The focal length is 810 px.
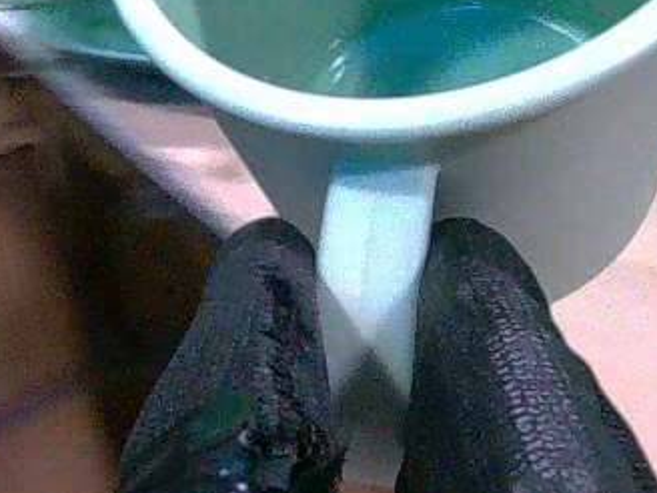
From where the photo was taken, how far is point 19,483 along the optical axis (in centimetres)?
88.1

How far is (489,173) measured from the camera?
87mm

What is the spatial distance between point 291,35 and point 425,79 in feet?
0.090

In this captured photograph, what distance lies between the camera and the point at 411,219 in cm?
8.3

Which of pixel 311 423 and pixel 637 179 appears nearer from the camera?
pixel 311 423

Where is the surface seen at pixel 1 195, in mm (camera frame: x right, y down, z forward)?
(-307, -48, 746)

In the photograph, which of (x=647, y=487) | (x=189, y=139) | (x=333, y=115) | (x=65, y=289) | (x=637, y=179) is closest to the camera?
(x=647, y=487)

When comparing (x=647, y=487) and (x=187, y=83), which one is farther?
(x=187, y=83)

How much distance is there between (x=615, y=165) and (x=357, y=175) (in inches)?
1.26

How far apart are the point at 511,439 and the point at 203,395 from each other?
0.024m

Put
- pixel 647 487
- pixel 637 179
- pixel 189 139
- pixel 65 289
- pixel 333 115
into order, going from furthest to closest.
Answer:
pixel 65 289, pixel 189 139, pixel 637 179, pixel 333 115, pixel 647 487

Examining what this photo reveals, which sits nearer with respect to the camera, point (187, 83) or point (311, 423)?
point (311, 423)

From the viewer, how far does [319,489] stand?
65mm

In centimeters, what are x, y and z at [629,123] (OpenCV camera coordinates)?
(3.2, -1.3, 8.7)

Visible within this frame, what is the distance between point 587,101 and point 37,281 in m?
0.795

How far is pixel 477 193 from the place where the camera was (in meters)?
0.091

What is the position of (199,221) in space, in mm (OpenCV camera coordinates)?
(-46, -9, 287)

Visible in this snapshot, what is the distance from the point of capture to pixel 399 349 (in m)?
0.082

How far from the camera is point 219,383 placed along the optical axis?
0.065 meters

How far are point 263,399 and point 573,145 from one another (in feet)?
0.144

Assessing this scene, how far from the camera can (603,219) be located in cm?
11.2

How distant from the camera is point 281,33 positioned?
147mm

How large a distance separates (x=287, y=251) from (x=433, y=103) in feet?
0.068
